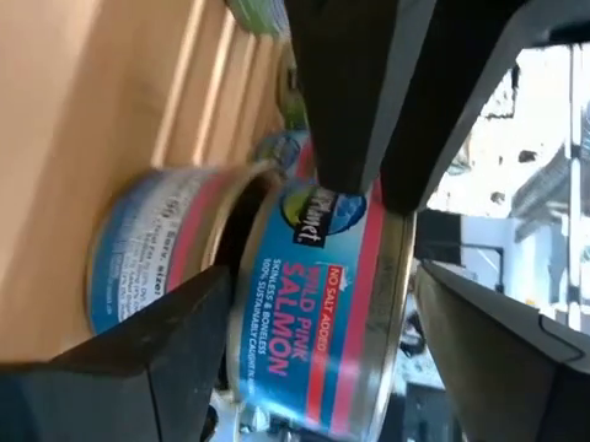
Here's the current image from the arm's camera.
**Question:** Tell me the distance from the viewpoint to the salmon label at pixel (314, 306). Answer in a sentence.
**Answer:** The camera sees the salmon label at pixel (314, 306) at a depth of 115 mm.

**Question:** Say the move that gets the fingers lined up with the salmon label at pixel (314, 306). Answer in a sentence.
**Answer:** Getting the TCP in line with the salmon label at pixel (314, 306) takes 2 mm left and 7 mm down.

